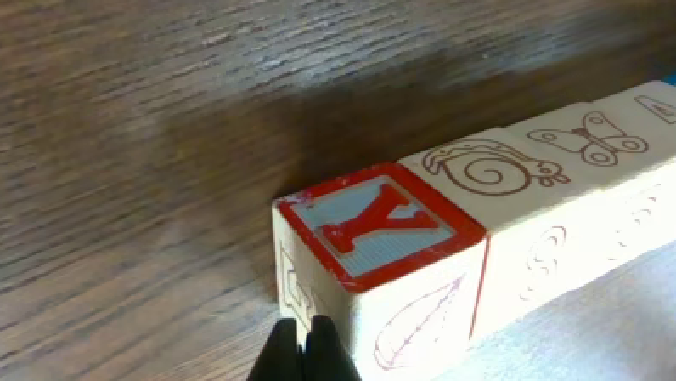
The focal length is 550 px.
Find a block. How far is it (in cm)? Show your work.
Pixel: (377, 242)
Edge pixels: (289, 196), (465, 345)
Size in the image = √((465 − 289)² + (345 − 196)²) = 231 px
Actual size ≈ 4.5 cm
Distance = focal length × actual size / size in the image = 550 × 4.5 / 231 = 10.7 cm
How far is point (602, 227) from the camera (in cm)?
11.7
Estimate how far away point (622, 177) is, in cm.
11.5
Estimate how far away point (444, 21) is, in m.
0.112
